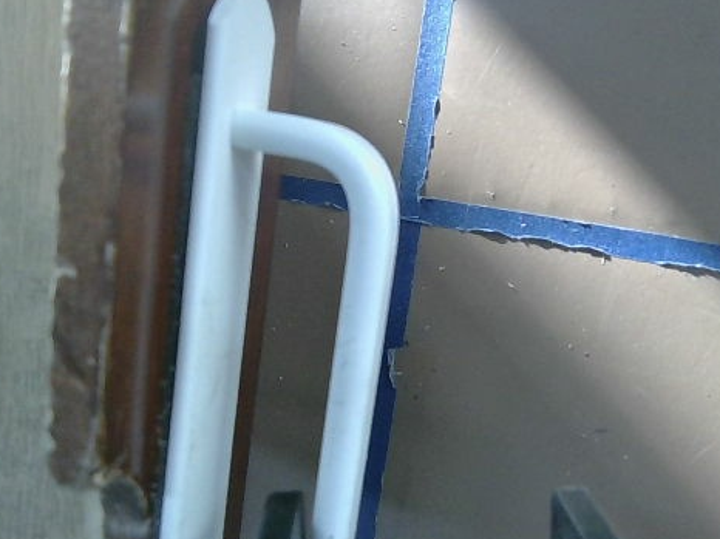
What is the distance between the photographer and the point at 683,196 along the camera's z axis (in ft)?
0.775

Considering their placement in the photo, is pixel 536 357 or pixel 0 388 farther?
pixel 536 357

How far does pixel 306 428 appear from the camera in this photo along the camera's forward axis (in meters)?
0.291

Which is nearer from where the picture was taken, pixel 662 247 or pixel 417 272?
pixel 662 247

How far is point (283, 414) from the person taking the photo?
0.965ft

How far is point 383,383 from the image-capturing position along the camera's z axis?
0.279 metres

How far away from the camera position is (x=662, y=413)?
0.246 m

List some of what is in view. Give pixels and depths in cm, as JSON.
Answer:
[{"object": "white bar handle", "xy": [359, 297], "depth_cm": 12.4}]

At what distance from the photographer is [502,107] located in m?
0.251

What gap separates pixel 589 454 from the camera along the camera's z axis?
0.256 meters

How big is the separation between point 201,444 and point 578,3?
0.191m

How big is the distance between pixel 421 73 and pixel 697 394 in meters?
0.148

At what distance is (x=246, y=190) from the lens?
0.135 m

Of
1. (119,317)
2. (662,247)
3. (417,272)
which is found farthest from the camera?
(417,272)

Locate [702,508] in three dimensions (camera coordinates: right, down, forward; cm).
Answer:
(11.9, 8.3, 24.6)

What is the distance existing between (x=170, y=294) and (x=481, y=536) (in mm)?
194

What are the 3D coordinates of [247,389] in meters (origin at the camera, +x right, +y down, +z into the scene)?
(-0.024, 0.026, 0.155)

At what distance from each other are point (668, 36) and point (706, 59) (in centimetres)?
1.4
